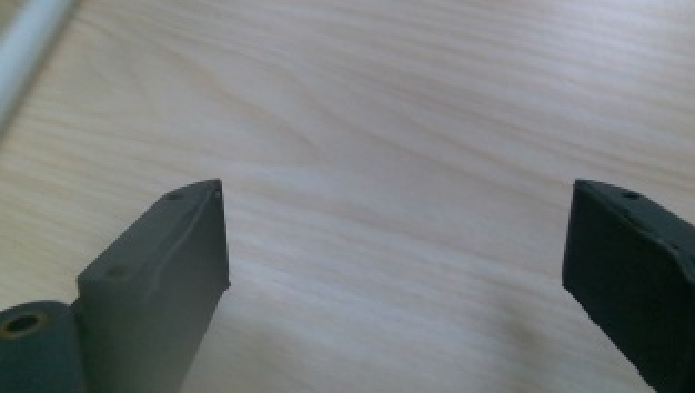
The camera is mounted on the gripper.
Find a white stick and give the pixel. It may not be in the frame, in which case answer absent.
column 7, row 67
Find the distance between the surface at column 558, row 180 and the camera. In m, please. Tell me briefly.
It's about 0.141 m away.
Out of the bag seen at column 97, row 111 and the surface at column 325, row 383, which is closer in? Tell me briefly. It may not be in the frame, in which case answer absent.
absent
